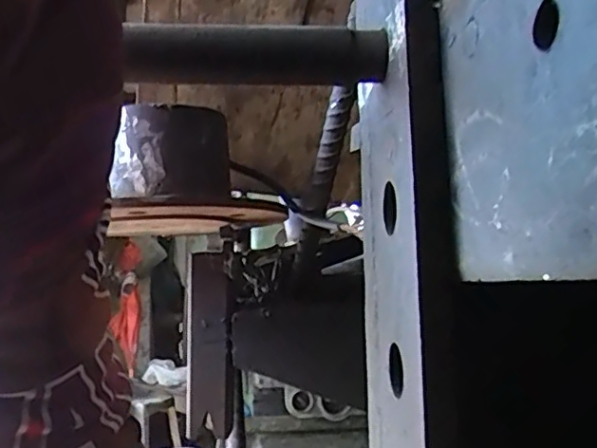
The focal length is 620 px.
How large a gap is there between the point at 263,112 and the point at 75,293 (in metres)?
0.41

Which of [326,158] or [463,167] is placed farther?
[326,158]

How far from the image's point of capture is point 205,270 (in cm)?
55.2

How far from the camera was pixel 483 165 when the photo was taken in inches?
10.68

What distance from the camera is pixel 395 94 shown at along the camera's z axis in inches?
13.49

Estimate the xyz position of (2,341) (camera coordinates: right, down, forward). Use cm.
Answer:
(-10.7, 4.2, 21.9)

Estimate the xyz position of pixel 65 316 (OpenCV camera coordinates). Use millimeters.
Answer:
(-93, 37, 242)

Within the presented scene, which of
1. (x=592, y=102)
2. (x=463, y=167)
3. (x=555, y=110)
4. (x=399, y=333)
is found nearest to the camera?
(x=592, y=102)

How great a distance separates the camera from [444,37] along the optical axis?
1.035ft

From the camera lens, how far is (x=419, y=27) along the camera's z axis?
32.3cm

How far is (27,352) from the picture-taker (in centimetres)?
22.6

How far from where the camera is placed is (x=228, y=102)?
614mm

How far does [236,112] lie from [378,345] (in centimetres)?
31.5

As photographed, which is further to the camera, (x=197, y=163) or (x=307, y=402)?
(x=307, y=402)

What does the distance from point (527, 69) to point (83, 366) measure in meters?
0.21

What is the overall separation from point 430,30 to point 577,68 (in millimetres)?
143

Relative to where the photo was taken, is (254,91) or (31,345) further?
(254,91)

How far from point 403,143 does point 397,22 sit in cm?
6.9

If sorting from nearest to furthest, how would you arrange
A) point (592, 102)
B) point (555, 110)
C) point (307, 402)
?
point (592, 102), point (555, 110), point (307, 402)

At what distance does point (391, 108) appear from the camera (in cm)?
35.5

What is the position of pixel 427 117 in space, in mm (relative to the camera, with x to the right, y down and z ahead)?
(71, -59, 340)

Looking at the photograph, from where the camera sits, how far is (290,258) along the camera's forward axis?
59.7 cm

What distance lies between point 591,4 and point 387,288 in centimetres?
21.7
